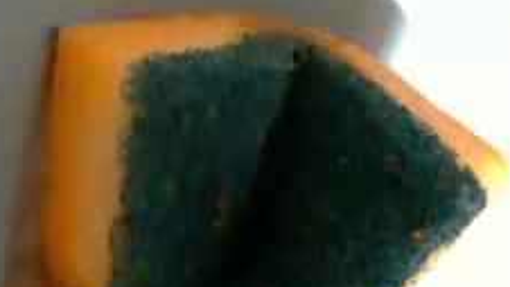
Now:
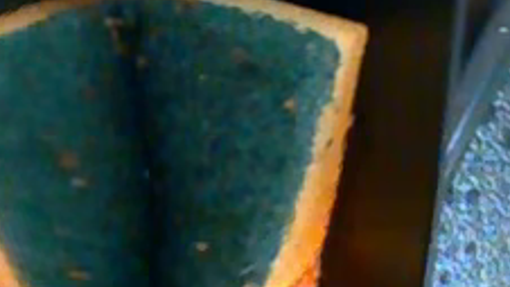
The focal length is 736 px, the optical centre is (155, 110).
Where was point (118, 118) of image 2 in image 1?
moved
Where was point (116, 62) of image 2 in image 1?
moved
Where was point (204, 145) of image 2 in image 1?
moved
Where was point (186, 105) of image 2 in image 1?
moved
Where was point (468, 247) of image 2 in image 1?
out of view
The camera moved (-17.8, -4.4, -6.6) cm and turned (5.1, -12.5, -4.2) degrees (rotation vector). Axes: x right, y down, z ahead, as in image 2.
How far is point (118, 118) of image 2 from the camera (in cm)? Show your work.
Match in image 1: it moved, so can't triangulate
Depth ≈ 7.9 cm
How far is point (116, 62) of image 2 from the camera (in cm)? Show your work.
Match in image 1: it moved, so can't triangulate
Depth ≈ 7.9 cm
